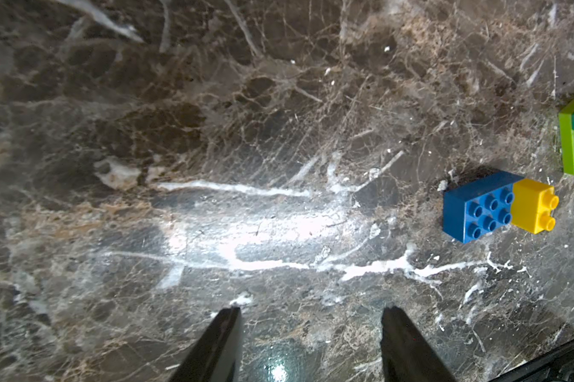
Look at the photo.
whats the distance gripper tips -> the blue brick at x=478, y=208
approx. 6.3 inches
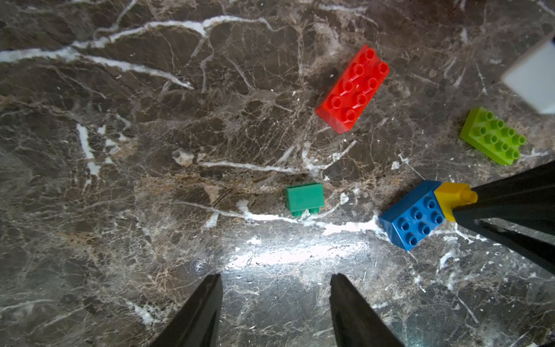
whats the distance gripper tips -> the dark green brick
approx. 3.2 inches
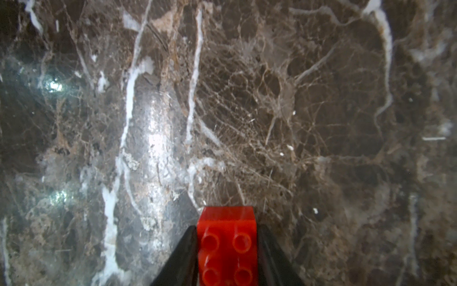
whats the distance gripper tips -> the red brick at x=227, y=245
approx. 0.5 inches
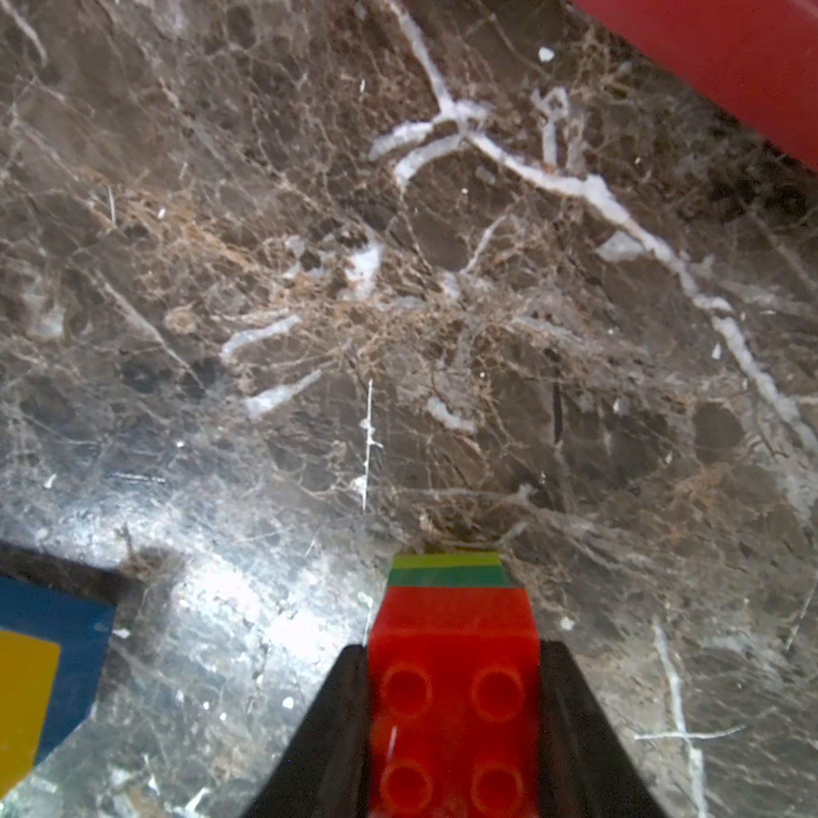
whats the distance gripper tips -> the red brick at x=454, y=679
approx. 0.5 inches
